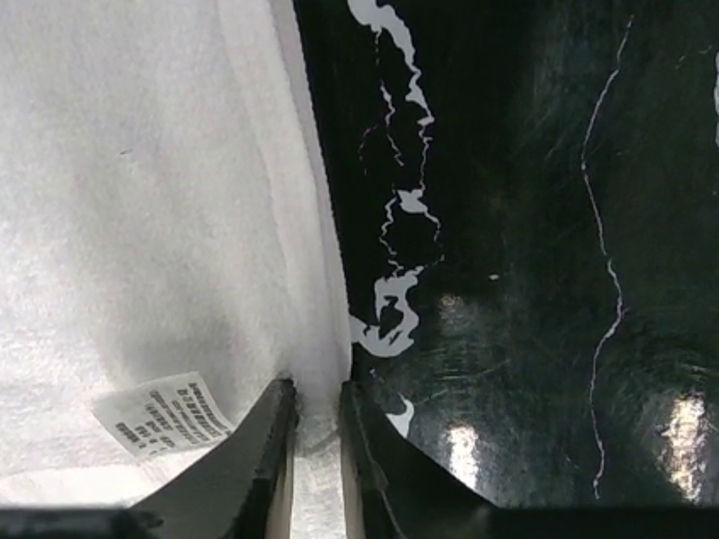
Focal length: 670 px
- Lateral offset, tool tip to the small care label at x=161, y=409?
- About 0.037 m to the left, I think.
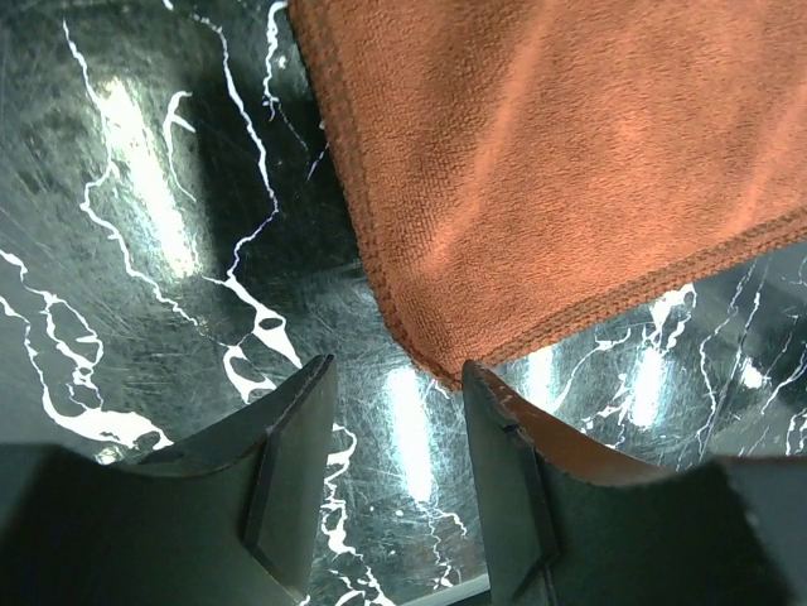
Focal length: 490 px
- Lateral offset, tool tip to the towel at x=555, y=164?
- About 0.049 m to the right, I think.
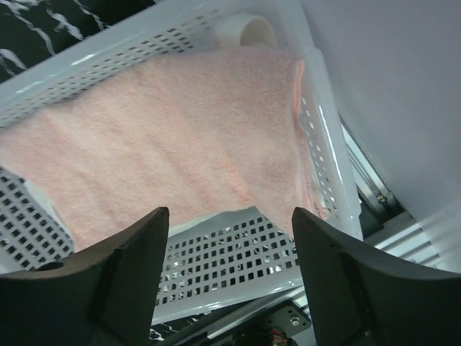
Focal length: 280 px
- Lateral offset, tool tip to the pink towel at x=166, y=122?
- About 0.060 m to the left, I think.
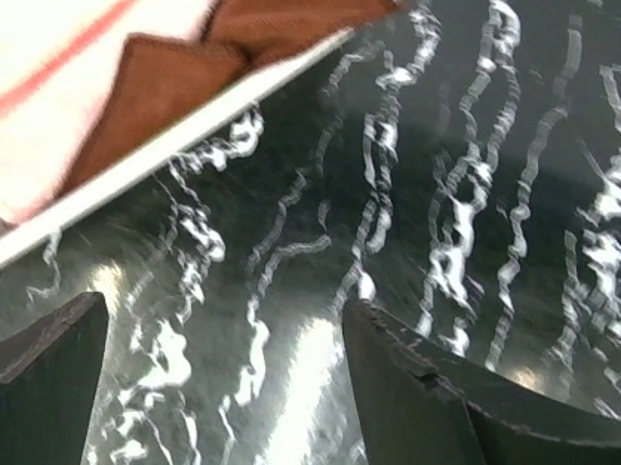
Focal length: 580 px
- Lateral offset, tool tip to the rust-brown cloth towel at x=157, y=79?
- About 0.036 m to the left, I think.
